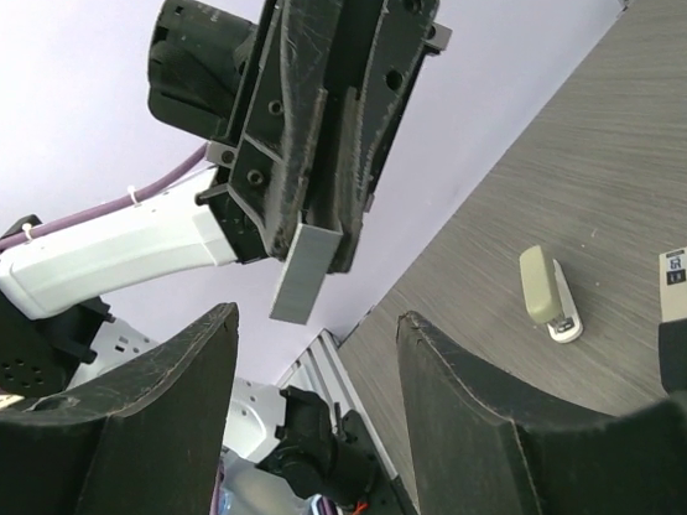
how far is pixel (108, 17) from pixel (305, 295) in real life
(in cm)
59.7
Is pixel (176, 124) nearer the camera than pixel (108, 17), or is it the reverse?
pixel (176, 124)
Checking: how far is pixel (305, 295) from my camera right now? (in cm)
14.9
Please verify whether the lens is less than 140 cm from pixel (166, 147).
Yes.
